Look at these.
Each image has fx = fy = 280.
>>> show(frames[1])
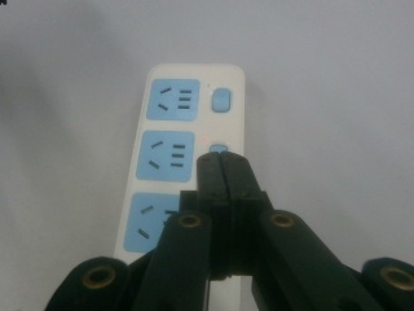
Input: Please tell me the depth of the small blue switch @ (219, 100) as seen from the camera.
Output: 18.8 cm
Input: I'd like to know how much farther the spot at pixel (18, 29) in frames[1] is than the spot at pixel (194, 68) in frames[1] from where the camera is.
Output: 6.2 cm
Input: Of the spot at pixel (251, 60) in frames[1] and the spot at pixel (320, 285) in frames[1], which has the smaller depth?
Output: The spot at pixel (320, 285) in frames[1]
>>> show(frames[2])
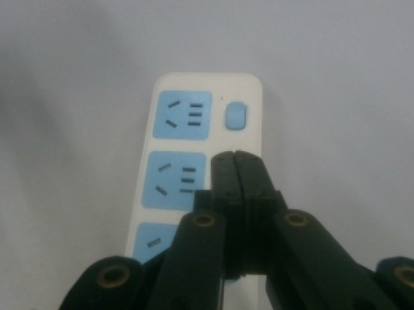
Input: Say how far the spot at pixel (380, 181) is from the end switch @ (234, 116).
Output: 10.3 cm
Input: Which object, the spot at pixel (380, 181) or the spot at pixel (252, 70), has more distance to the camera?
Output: The spot at pixel (252, 70)
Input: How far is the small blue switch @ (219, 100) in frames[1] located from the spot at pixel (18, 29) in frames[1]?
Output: 22.3 cm
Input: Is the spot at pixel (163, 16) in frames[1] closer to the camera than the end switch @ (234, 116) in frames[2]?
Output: No
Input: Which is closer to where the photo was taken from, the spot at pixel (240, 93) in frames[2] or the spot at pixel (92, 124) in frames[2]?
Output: The spot at pixel (240, 93) in frames[2]
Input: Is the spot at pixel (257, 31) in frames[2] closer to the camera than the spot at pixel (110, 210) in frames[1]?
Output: No
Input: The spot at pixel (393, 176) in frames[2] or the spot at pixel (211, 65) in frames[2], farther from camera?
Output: The spot at pixel (211, 65) in frames[2]
